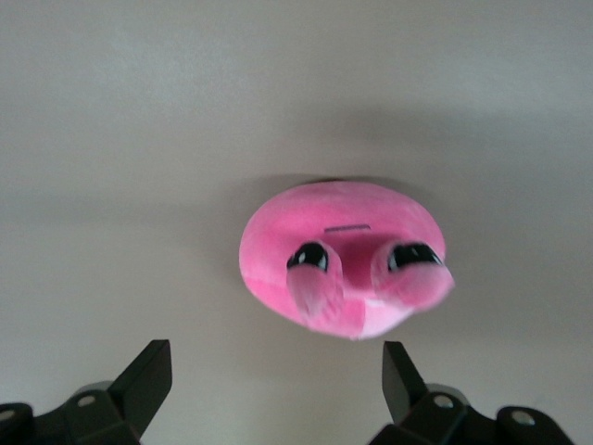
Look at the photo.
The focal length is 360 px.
- Aligning with the pink toy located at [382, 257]. Lateral correction? Vertical correction? Give it in centimetres. Roughly is fine.
= right: 7, up: 3
- Robot, how far forward along the gripper's axis is the pink toy from your fingertips? Give it in centimetres. Roughly is fine. Digits only.
= 9
